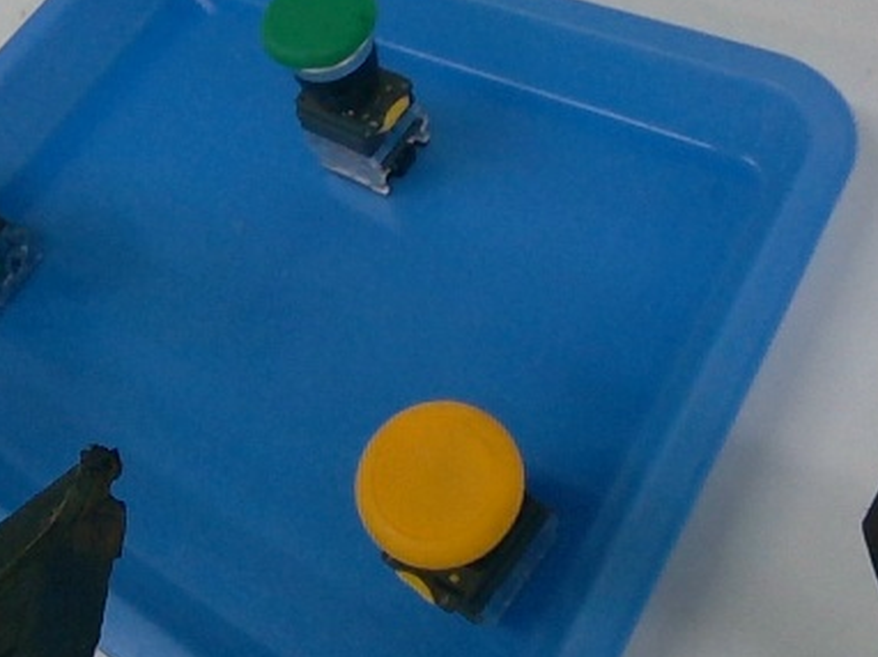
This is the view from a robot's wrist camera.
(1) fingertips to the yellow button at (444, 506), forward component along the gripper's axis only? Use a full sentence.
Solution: Counting only the direction the gripper points, the yellow button at (444, 506) is ahead of the jaw tips by 78 millimetres.
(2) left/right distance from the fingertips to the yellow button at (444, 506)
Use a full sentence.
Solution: The lateral move that lines the hand up with the yellow button at (444, 506) is 3 millimetres to the left.
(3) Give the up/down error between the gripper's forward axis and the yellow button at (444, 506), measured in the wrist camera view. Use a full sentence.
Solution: Aligning the fingers with the yellow button at (444, 506), as seen in the wrist camera, takes a vertical move of 76 millimetres down.
